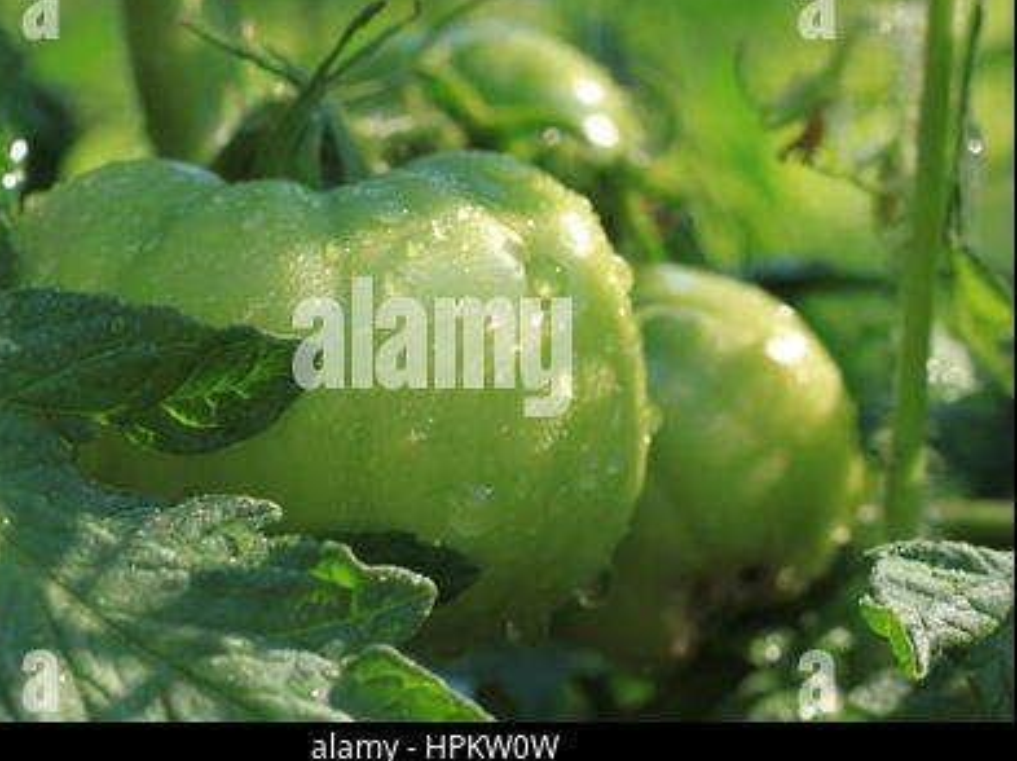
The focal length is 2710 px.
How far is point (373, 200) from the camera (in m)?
0.385
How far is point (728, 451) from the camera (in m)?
0.450
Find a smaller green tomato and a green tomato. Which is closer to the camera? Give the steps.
Smaller green tomato: at (728, 467), depth ≈ 45.1 cm
Green tomato: at (386, 433), depth ≈ 36.9 cm
Depths: 36.9 < 45.1
Closer: green tomato
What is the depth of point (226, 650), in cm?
31.9
